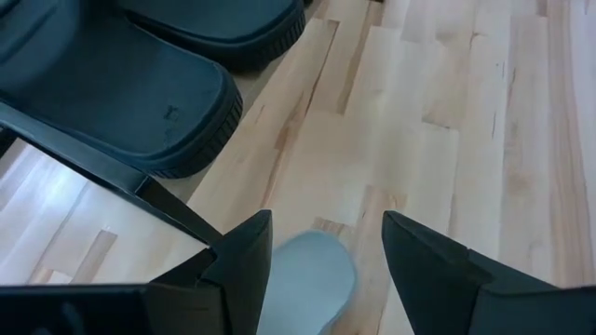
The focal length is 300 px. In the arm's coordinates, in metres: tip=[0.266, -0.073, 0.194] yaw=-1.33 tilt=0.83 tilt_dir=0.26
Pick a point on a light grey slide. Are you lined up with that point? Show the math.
Light grey slide: at (303, 293)
Where the gripper would land if it went straight down: (316, 283)
Offset right in the picture: about -0.011 m
Offset up in the picture: about -0.008 m
Picture right, in the arm's axes = (cos(yaw), sin(yaw)) = (cos(-1.33), sin(-1.33)) = (0.238, -0.971)
Picture up, in the arm's axes = (-sin(yaw), cos(yaw)) = (0.971, 0.238)
Move = offset right * picture right + offset up * picture up = -0.011 * (0.238, -0.971) + (-0.008) * (0.971, 0.238) = (-0.010, 0.009) m
New position = tip + move = (0.266, -0.073) + (-0.010, 0.009) = (0.256, -0.064) m
Distance to move = sqrt((-0.010)^2 + 0.009^2) = 0.013 m
Lined up (within 0.02 m)? 0.013 < 0.02, so yes
